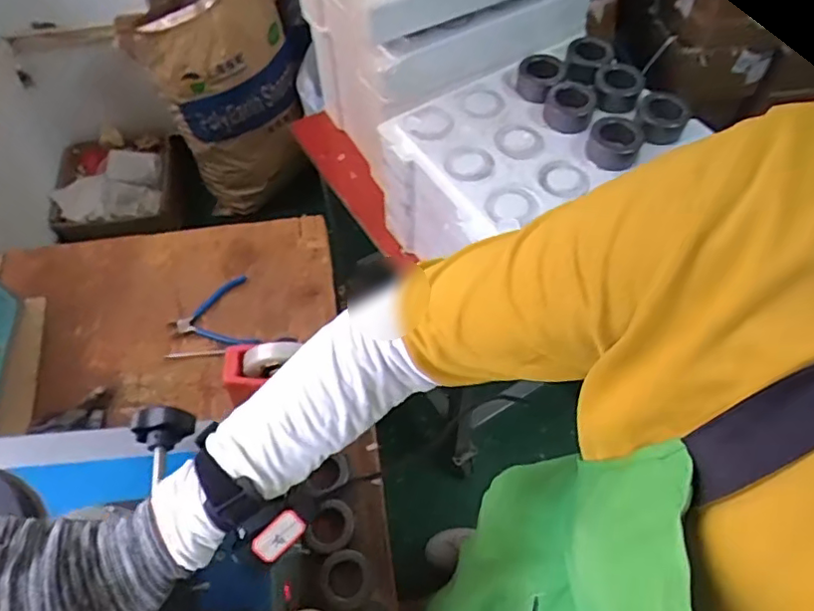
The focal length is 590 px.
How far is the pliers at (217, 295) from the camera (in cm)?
98.4
